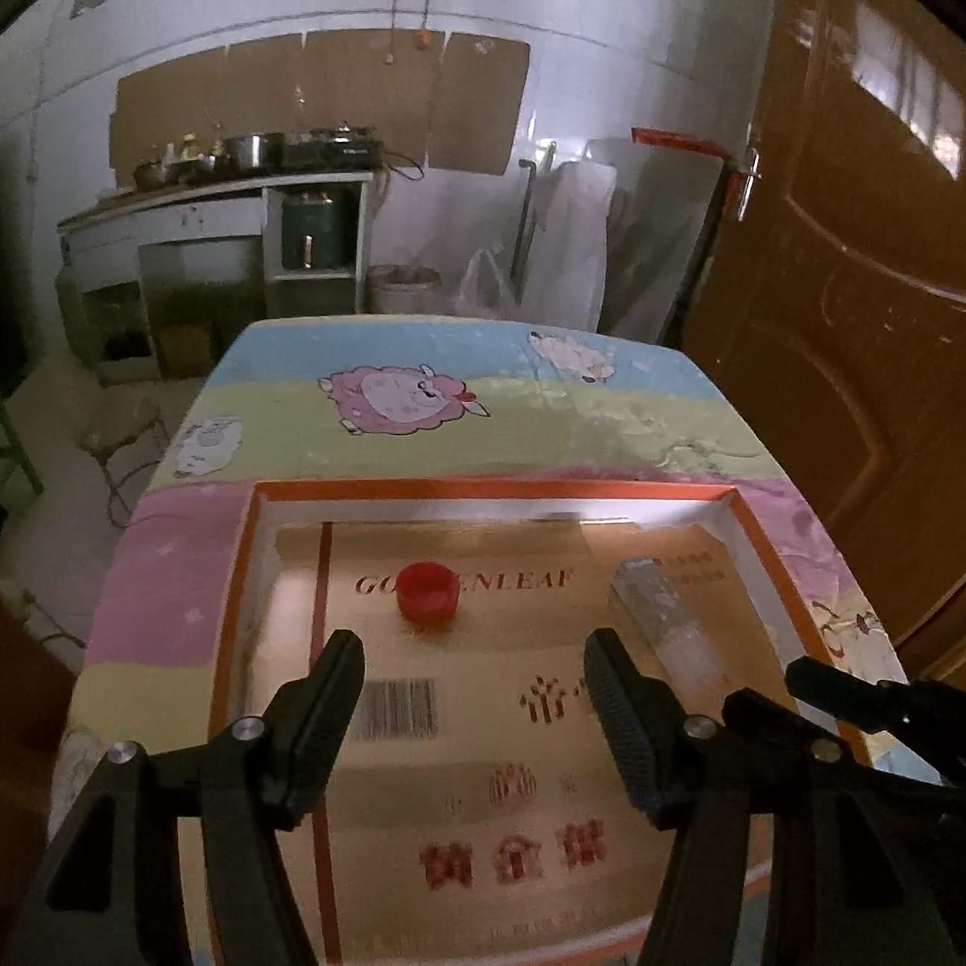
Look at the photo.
what's the camera-frame offset from the red cap at column 426, row 588 to the shallow orange-rimmed cardboard tray at column 475, row 826 (left/right, up/down, forward/back)? Answer: right: 2.3cm / down: 8.7cm / back: 6.1cm
Would a finger opening of 4.8cm be too small for the red cap at column 426, row 588? Write 1 for yes and 0 for no. Answer: 0
